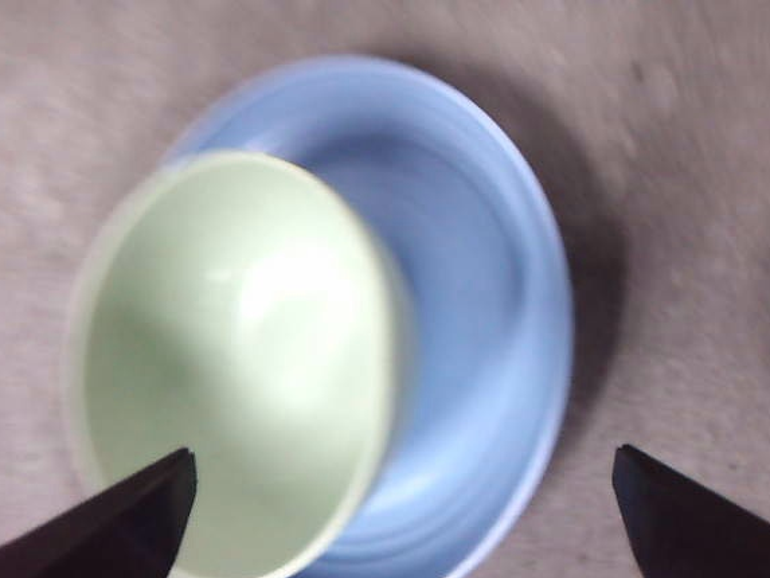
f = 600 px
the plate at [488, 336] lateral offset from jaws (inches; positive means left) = -1.1
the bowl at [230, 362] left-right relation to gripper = left
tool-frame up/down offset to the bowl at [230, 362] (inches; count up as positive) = -1.4
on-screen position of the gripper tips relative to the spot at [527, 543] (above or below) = above
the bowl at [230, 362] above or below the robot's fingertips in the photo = above
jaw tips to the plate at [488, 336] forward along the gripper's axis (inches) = 3.5
